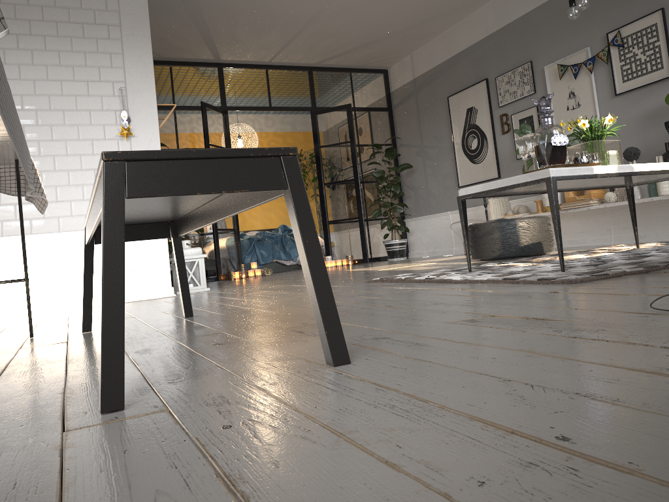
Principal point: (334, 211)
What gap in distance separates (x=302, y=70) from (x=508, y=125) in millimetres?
3267

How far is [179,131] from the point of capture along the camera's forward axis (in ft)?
25.4

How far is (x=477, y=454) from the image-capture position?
61 centimetres

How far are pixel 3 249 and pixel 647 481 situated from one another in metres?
4.68

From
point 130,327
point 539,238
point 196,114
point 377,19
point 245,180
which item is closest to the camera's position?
point 245,180

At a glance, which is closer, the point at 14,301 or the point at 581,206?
the point at 14,301

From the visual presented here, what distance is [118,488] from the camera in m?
0.62

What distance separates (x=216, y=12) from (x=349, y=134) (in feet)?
8.79

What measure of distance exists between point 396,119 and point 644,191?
14.4 feet

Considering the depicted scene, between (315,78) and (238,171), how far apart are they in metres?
7.72

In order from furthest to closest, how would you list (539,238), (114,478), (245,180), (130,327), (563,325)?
1. (539,238)
2. (130,327)
3. (563,325)
4. (245,180)
5. (114,478)

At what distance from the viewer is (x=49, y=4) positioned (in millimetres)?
4589

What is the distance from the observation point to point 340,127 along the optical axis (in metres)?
8.40

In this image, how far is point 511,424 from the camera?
0.69 metres

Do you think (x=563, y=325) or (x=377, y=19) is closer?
(x=563, y=325)

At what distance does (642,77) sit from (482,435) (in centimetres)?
541

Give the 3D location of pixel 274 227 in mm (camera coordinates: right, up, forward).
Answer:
(-1142, -296, 10920)

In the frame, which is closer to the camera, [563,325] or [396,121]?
[563,325]

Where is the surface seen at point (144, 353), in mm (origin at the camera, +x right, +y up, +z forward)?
(-530, -398, 1615)

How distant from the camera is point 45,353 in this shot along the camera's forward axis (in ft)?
6.12

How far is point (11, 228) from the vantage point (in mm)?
4312

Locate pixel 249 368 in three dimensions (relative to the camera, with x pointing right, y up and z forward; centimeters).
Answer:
(-18, -33, 123)

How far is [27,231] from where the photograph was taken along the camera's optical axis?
435 centimetres
